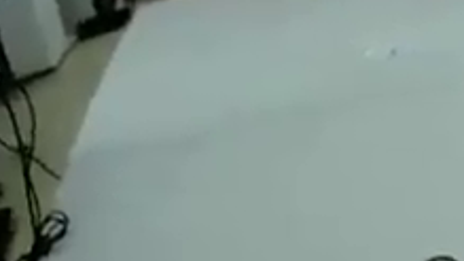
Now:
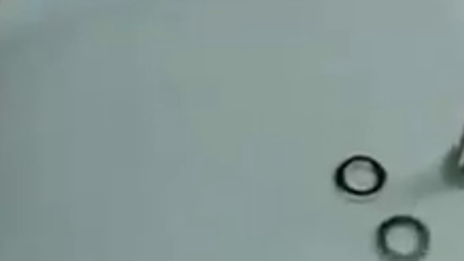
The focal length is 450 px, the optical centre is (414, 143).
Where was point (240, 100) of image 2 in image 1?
[328, 213]
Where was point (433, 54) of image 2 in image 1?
out of view
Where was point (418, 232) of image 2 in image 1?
out of view
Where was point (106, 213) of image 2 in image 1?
out of view
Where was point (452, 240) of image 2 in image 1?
out of view
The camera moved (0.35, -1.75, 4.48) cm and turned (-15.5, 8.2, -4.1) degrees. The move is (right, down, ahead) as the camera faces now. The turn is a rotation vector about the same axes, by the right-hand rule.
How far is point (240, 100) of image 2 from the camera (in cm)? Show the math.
In image 1: (328, 213)
Lens distortion: too large to triangulate
Depth ≈ 33.4 cm
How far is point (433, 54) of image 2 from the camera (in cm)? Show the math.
In image 1: out of view, so can't triangulate
Depth ≈ 40.0 cm
